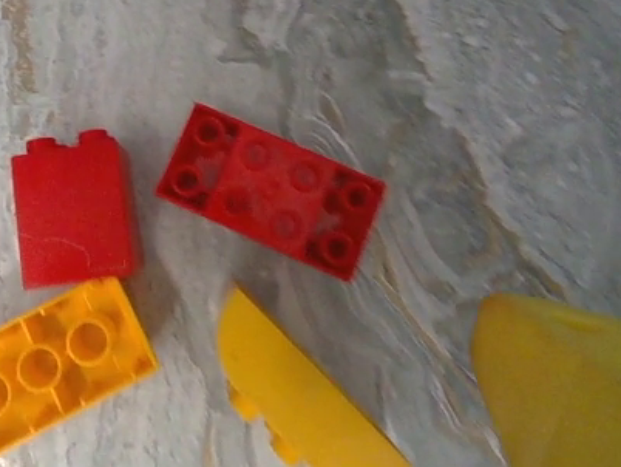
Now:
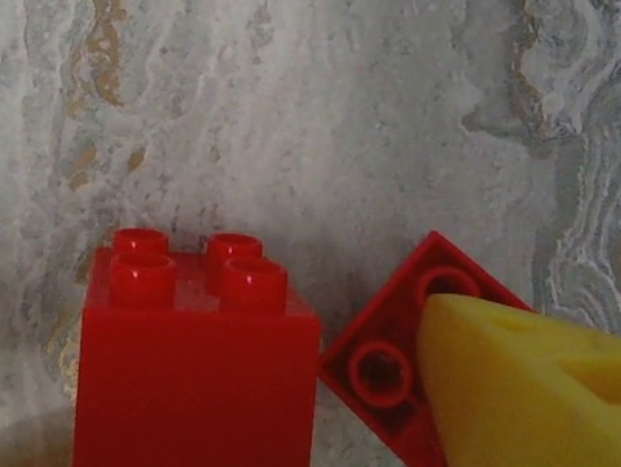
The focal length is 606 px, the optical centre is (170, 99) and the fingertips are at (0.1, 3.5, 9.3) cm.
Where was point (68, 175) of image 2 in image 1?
[18, 133]
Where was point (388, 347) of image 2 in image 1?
[187, 166]
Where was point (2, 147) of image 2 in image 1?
out of view
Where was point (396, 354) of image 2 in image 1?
[188, 167]
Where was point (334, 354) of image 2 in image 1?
[163, 180]
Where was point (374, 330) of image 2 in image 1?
[178, 160]
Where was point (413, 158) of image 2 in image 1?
[195, 84]
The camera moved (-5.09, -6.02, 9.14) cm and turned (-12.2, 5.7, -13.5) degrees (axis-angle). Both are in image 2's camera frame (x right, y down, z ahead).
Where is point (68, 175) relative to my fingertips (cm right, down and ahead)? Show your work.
Same point in image 1: (18, 133)
Lens distortion: small
With the camera's turn undone = (18, 133) rotated by (12.2, -5.7, 13.5) degrees = (-39, -43)
Parallax in y = -43 - 175 = -218 px
Pixels from centre = -43 - 99 = -142 px
Depth = (focal length × move down - pixels from centre × move ahead) / parallax = (606 × (-6.02) - (-142) × 9.14) / (-218) = (-3648.12 - (-1297.88)) / (-218) = -2350.24 / (-218) = 10.8 cm
Right of the camera = (x - centre x) × depth / focal length = (68 - 170) × 10.8 / 606 = -1.8 cm
Down from the camera = (y - centre y) × depth / focal length = (175 - 99) × 10.8 / 606 = 1.4 cm
Offset = (right, down, depth) - fingertips = (-1.8, 1.4, 10.8) - (0.1, 3.5, 9.3) = (-1.9, -2.1, 1.5) cm
Would the fingertips close on that exact spot? no
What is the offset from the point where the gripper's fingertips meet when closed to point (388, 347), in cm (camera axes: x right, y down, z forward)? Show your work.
Same point in image 1: (187, 166)
Lens distortion: small
With the camera's turn undone = (187, 166) rotated by (12.2, -5.7, 13.5) degrees = (126, 33)
Parallax in y = 33 - 347 = -314 px
Pixels from centre = 33 - 99 = -66 px
Depth = (focal length × move down - pixels from centre × move ahead) / parallax = (606 × (-6.02) - (-66) × 9.14) / (-314) = (-3648.12 - (-603.24)) / (-314) = -3044.88 / (-314) = 9.7 cm
Right of the camera = (x - centre x) × depth / focal length = (388 - 170) × 9.7 / 606 = 3.5 cm
Down from the camera = (y - centre y) × depth / focal length = (347 - 99) × 9.7 / 606 = 4.0 cm
Offset = (right, down, depth) - fingertips = (3.5, 4.0, 9.7) - (0.1, 3.5, 9.3) = (3.4, 0.5, 0.4) cm
Would the fingertips close on that exact spot? maybe
